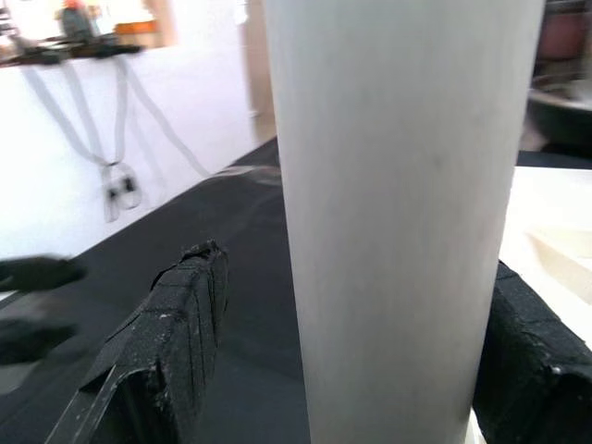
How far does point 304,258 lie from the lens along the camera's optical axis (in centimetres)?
6.5

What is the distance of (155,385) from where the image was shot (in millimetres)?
60

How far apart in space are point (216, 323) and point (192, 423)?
0.024 m

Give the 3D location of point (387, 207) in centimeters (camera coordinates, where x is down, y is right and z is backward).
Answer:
(-0.2, 1.3, -5.3)

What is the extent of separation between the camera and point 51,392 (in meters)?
0.276

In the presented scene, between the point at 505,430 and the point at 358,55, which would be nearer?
the point at 358,55

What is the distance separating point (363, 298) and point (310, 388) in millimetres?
31

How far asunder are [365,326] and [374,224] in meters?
0.019

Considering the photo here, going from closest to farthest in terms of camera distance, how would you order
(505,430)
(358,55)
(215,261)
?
1. (358,55)
2. (505,430)
3. (215,261)

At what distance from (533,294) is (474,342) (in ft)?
0.059

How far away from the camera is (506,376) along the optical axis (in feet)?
0.219

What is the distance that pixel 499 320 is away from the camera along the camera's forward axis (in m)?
0.069

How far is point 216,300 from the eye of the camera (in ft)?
0.303

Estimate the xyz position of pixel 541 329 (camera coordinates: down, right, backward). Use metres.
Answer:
(0.019, 0.042, -0.064)

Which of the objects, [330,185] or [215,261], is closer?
[330,185]

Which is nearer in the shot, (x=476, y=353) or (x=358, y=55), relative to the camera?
(x=358, y=55)

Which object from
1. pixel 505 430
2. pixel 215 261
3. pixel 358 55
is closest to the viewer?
pixel 358 55

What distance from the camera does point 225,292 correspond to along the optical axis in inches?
3.97

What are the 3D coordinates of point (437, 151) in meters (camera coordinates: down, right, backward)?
(-0.009, 0.019, -0.050)

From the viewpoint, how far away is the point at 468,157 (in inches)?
2.01

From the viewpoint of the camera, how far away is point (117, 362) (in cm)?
6.1
